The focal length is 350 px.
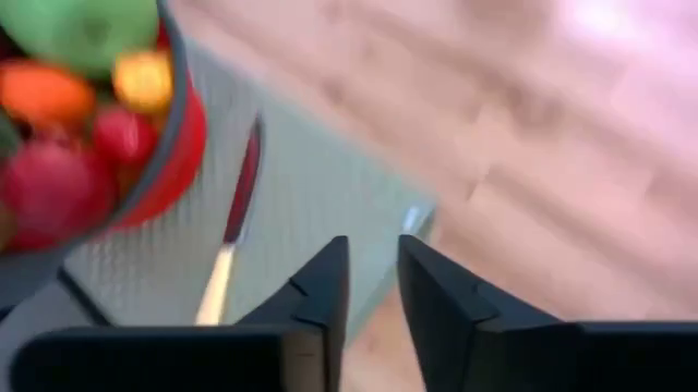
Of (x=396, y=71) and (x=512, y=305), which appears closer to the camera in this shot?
(x=512, y=305)

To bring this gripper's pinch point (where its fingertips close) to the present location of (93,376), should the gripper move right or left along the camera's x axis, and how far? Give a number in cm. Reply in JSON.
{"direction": "left", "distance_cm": 3.5}

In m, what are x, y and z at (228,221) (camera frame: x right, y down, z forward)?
(-0.089, 0.021, 0.267)

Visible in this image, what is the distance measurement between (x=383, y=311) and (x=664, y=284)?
0.836ft

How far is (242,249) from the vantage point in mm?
260

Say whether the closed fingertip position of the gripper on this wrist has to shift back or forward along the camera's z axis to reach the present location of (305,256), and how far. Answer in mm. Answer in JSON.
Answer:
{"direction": "forward", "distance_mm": 140}

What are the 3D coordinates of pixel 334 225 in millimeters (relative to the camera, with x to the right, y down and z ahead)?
(-9, 22, 249)

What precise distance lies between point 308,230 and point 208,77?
159mm

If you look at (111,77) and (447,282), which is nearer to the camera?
(447,282)

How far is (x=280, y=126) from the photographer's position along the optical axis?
275mm

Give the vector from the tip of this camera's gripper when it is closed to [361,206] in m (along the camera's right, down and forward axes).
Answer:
(0.000, -0.010, 0.139)

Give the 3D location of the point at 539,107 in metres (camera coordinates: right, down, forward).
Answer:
(0.202, -0.091, 0.371)

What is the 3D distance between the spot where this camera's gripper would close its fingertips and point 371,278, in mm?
133

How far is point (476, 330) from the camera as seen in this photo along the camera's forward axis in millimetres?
60

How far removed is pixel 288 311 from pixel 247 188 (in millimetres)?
219

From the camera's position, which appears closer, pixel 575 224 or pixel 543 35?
pixel 575 224

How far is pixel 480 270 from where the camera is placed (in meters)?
0.350

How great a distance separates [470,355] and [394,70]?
394 millimetres

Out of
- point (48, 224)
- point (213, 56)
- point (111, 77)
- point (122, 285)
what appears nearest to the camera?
point (48, 224)

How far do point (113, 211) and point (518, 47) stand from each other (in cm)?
41.0

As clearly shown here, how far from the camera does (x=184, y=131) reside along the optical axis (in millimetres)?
220

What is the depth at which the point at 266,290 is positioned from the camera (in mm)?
250

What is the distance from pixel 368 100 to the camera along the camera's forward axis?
0.414 meters

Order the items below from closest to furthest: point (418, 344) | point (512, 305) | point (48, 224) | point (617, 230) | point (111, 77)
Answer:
point (512, 305), point (418, 344), point (48, 224), point (111, 77), point (617, 230)

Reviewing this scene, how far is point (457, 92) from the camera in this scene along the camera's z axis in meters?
0.393

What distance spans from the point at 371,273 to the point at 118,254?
0.669ft

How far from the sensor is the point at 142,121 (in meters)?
0.191
